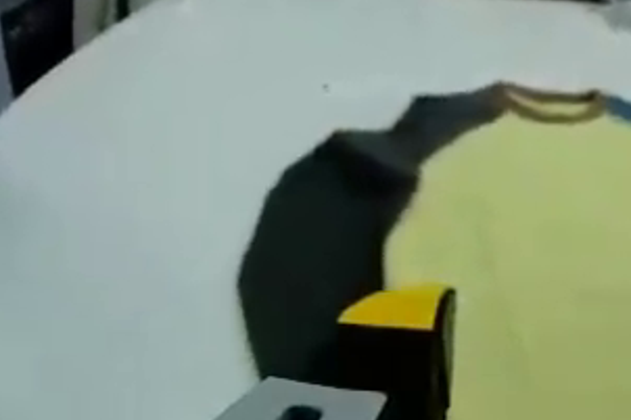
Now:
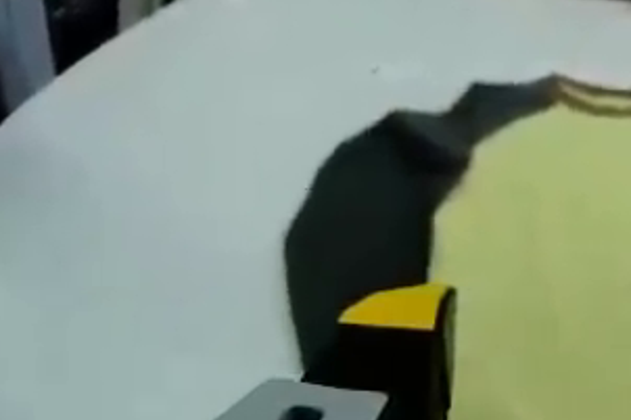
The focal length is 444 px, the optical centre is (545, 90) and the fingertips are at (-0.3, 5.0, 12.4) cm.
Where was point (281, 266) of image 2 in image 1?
[236, 297]
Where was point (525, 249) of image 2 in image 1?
[480, 269]
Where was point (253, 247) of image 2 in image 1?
[209, 276]
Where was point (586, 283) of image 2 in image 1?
[547, 300]
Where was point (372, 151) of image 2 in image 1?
[318, 173]
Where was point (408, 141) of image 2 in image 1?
[353, 160]
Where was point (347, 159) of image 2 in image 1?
[294, 184]
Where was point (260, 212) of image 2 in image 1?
[214, 237]
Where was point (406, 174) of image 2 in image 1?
[353, 195]
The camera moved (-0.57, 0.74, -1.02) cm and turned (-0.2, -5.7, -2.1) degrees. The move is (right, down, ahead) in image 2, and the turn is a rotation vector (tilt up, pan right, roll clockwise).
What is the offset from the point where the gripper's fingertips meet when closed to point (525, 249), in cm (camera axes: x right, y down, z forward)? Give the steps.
Same point in image 1: (480, 269)
Lens distortion: too large to triangulate
Depth ≈ 27.7 cm
Right of the camera ≈ -1.3 cm
Down from the camera ≈ 10.4 cm
Offset = (right, down, depth) − fingertips = (-1.3, 10.4, 27.7) − (-0.3, 5.0, 12.4) = (-1.0, 5.4, 15.3) cm
Between the fingers? no
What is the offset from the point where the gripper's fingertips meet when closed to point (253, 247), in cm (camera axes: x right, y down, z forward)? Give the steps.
Same point in image 1: (209, 276)
Lens distortion: too large to triangulate
Depth ≈ 22.6 cm
Right of the camera ≈ -18.6 cm
Down from the camera ≈ 10.1 cm
Offset = (right, down, depth) − fingertips = (-18.6, 10.1, 22.6) − (-0.3, 5.0, 12.4) = (-18.3, 5.1, 10.2) cm
Between the fingers? no
